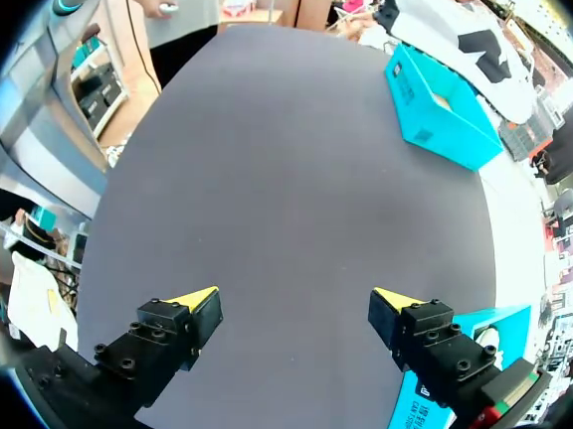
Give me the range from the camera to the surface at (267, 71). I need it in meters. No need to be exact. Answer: 0.48
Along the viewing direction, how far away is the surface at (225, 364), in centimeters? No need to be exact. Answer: 25
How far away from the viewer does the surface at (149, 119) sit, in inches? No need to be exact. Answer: 15
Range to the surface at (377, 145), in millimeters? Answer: 414
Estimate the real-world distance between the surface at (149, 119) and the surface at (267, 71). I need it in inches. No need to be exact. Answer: 13
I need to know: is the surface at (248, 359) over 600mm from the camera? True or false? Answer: False.
